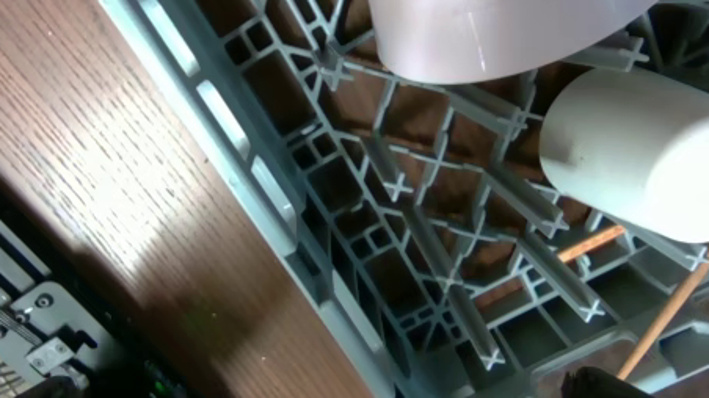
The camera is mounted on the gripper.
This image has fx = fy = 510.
The segment joining the surface at (43, 343) and the surface at (254, 79) has a length of 208 millimetres.
The depth of the surface at (254, 79) is 275 millimetres.
In this image, the depth of the surface at (488, 381) is roughly 309 millimetres.
The distance between the lens and the surface at (141, 295) is 326 millimetres.
Measured from the camera, the surface at (432, 33) is 180 millimetres away.
From the surface at (320, 155) to the surface at (141, 295) it is 154 millimetres.
Measured in 3D, the distance from the surface at (290, 332) to the surface at (432, 33) is 235 millimetres.
As far as I can tell, the surface at (290, 332) is 347 millimetres from the camera.
